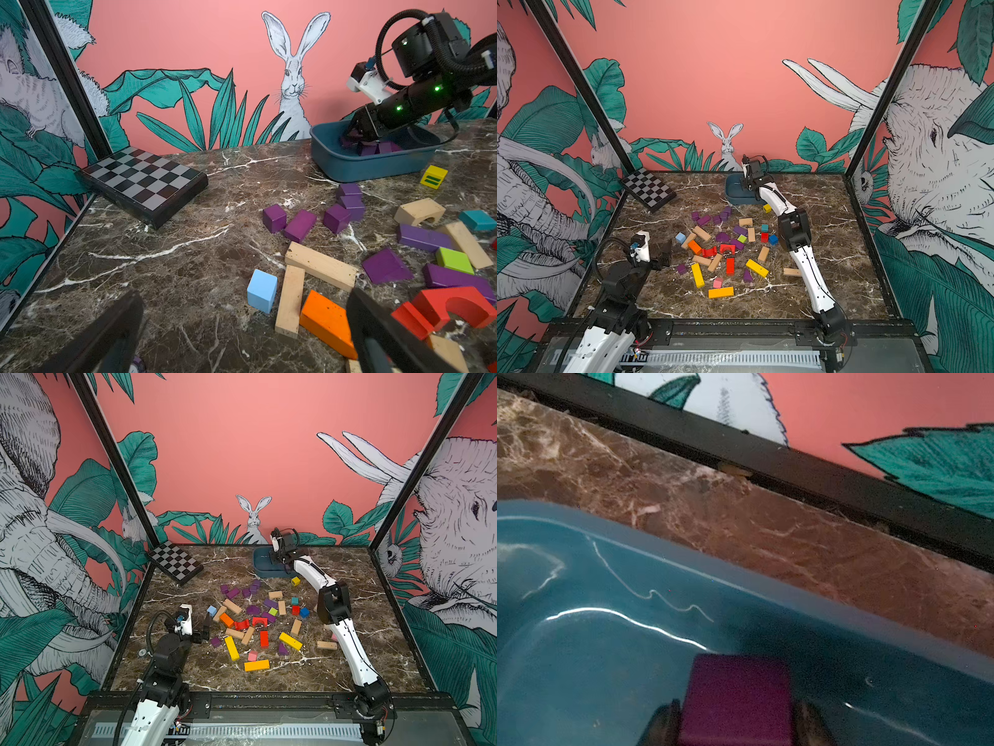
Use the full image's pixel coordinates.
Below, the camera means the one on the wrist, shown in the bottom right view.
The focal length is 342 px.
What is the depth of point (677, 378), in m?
0.198
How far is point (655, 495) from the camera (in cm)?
17.0
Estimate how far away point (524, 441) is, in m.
0.180
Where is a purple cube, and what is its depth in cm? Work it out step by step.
Pixel: (736, 739)
Opposite edges: (679, 732), (794, 745)
Size in the image = √((794 − 679)² + (745 − 732)²) = 116 px
Real size ≈ 2.7 cm
Depth = focal length × real size ÷ size in the image = 342 × 2.7 ÷ 116 = 8.0 cm
